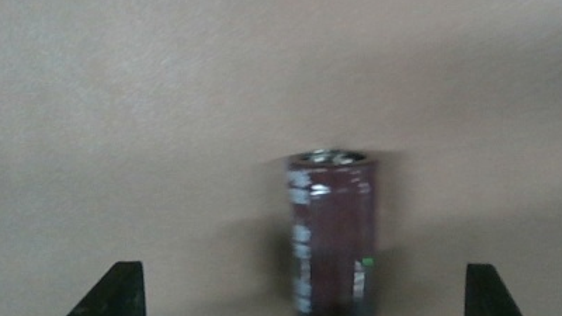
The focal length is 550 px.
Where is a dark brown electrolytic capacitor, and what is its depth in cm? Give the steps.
Pixel: (335, 257)
Endpoints: (294, 259), (374, 256)
Span in pixels = √((374 − 294)² + (259 − 256)²) = 80 px
Real span ≈ 2.4 cm
Distance from the camera = focal length × real span / span in pixels = 550 × 2.4 / 80 = 16.5 cm
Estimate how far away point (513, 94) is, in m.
0.18
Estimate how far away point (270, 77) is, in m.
0.19
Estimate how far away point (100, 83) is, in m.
0.19
